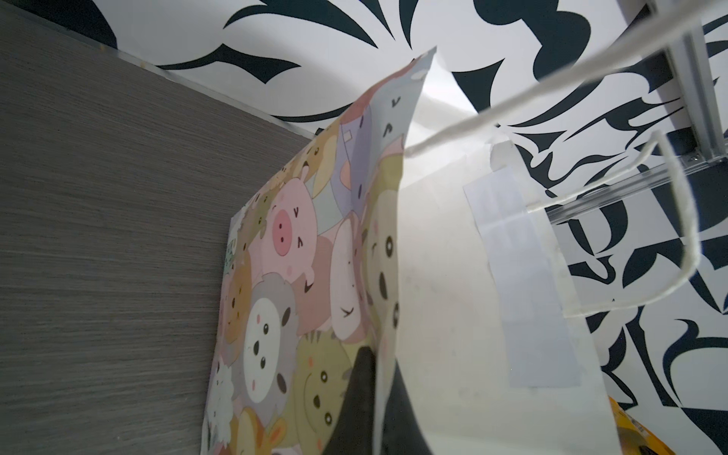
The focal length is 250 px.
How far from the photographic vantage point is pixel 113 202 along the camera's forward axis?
0.244 meters

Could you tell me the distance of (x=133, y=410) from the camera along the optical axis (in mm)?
203

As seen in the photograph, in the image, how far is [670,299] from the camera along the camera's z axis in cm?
59.9

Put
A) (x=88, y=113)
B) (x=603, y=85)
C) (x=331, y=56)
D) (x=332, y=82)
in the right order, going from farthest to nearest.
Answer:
(x=603, y=85)
(x=332, y=82)
(x=331, y=56)
(x=88, y=113)

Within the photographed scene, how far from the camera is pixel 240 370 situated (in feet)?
0.523

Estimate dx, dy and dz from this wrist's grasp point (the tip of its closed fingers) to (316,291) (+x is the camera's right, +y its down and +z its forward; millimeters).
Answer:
(-26, -18, 27)

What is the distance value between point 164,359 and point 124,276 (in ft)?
0.258

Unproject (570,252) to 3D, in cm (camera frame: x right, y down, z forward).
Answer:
(60.4, 10.1, 77.5)

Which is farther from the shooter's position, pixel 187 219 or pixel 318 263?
pixel 187 219

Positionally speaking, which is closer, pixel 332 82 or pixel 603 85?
pixel 332 82

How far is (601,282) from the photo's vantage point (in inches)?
27.77

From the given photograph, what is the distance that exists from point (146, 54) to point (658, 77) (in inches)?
30.56

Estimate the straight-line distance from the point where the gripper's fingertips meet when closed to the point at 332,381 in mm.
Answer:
19

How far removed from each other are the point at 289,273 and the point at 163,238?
0.659 ft

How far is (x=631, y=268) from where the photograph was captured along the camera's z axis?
2.165 ft

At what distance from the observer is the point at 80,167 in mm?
239

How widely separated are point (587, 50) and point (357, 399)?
1.726ft

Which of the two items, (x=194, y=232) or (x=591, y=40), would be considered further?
(x=591, y=40)

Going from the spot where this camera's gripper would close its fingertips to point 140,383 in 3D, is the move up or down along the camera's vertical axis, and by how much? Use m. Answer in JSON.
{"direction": "down", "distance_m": 0.078}

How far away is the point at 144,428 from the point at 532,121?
0.656 m

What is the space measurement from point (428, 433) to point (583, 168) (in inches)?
27.86

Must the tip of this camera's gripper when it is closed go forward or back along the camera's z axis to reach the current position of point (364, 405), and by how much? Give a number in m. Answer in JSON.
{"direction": "back", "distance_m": 0.027}

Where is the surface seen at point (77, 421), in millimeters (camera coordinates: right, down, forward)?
(-215, 139, 186)

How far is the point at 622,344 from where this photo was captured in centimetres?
65.1

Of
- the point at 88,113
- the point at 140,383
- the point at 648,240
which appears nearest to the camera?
the point at 140,383

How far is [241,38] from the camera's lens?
32.1 cm

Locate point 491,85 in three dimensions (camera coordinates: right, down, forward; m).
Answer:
(0.195, -0.201, 0.415)
